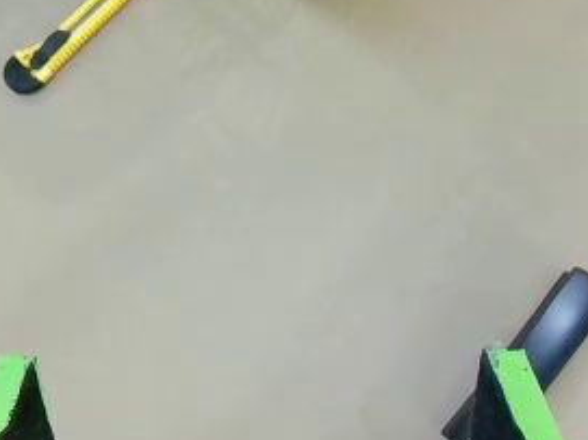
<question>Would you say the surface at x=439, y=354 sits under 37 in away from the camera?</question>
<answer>Yep.</answer>
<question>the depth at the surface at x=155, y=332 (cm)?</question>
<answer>48</answer>
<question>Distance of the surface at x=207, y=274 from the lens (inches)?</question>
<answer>19</answer>
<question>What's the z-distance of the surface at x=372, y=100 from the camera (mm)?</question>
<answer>506</answer>
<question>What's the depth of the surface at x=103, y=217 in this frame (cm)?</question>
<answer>51</answer>
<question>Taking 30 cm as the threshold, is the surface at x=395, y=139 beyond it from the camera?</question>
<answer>Yep.</answer>
